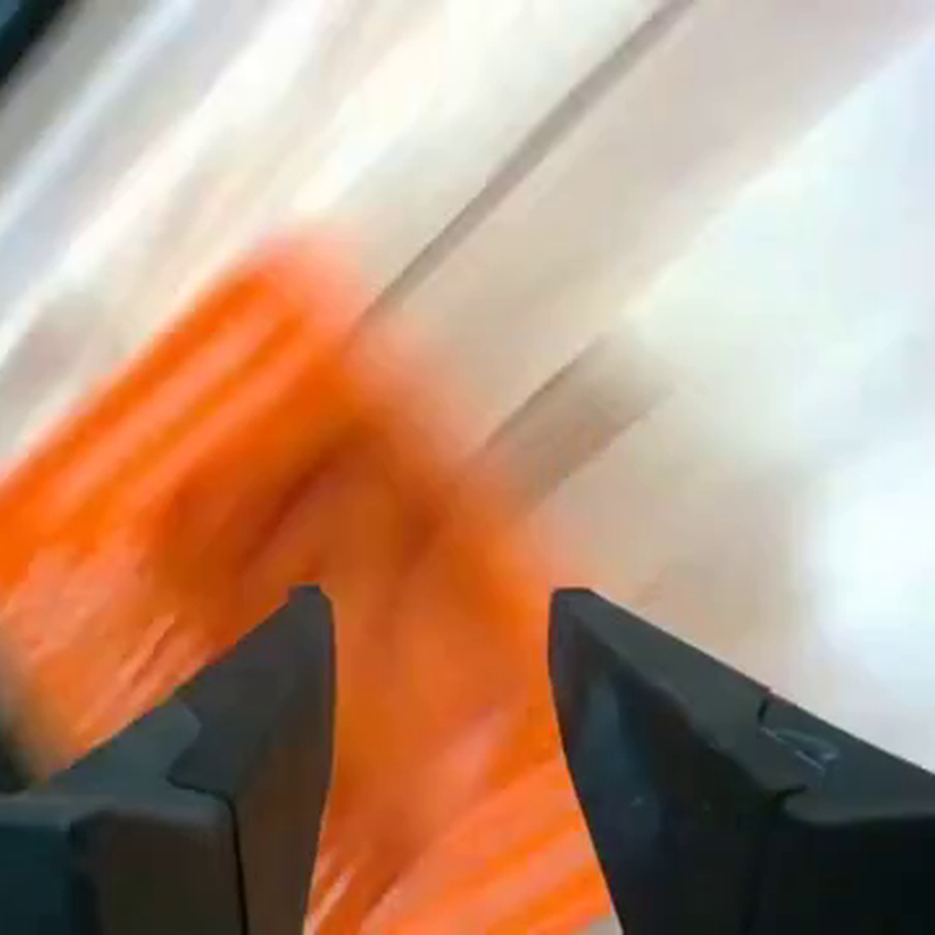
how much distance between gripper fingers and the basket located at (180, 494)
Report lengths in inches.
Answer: 5.9 in
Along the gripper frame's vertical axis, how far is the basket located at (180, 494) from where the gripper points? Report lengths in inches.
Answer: 1.3 in down
